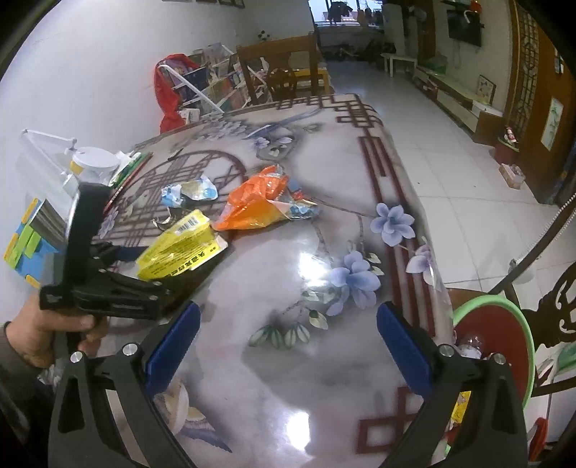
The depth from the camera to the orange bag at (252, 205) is 24.8 cm.
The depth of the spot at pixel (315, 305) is 21.0 cm.
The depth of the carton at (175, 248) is 23.2 cm.
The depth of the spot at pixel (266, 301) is 22.2 cm.
